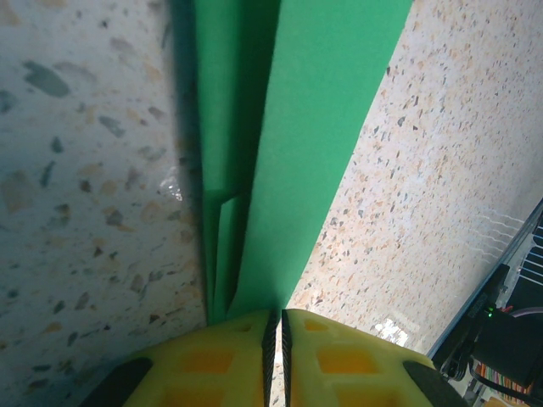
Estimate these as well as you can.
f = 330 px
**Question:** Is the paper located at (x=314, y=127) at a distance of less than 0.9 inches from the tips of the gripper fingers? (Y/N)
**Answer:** N

